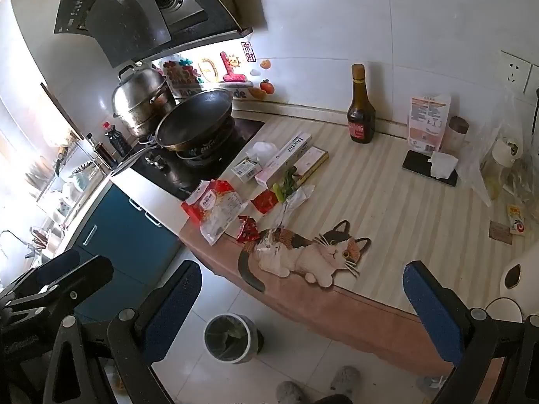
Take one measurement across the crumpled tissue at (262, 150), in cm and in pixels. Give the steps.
True size ≈ 7.8 cm
Edges: (252, 161), (270, 143)
Size in the image = √((270 − 252)² + (161 − 143)²) = 25 px
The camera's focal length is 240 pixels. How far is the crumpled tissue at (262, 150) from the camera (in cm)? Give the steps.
Distance from the camera = focal length × true size ÷ size in the image = 240 × 7.8 ÷ 25 = 74.9 cm
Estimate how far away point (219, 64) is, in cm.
78.5
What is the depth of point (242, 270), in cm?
51.3
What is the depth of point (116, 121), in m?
0.899
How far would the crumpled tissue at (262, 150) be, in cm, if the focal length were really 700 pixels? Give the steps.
Distance from the camera = focal length × true size ÷ size in the image = 700 × 7.8 ÷ 25 = 218.4 cm
